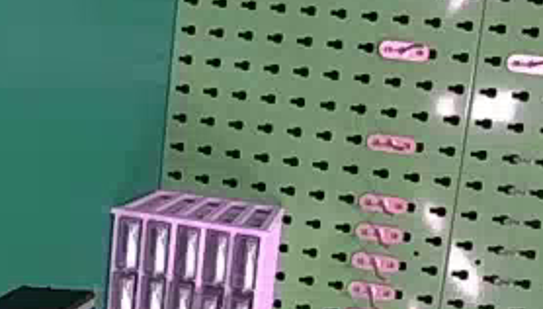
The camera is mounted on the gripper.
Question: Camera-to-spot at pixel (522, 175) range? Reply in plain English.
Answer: The depth at the spot at pixel (522, 175) is 64.3 cm.

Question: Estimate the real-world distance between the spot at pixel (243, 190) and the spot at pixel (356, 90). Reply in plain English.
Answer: The direct distance between the spot at pixel (243, 190) and the spot at pixel (356, 90) works out to 25.2 cm.

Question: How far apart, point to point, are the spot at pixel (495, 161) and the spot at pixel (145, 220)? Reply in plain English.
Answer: The spot at pixel (495, 161) and the spot at pixel (145, 220) are 53.5 cm apart.

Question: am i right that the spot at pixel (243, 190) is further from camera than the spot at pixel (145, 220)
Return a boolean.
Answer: true

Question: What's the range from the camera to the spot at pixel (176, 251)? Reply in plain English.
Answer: The estimated depth of the spot at pixel (176, 251) from the camera is 59.1 cm.

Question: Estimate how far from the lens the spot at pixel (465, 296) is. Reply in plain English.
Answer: The spot at pixel (465, 296) lies at roughly 67.9 cm from the camera.

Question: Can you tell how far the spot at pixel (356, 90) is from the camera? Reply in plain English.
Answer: The photo places the spot at pixel (356, 90) at a depth of 67.3 cm.

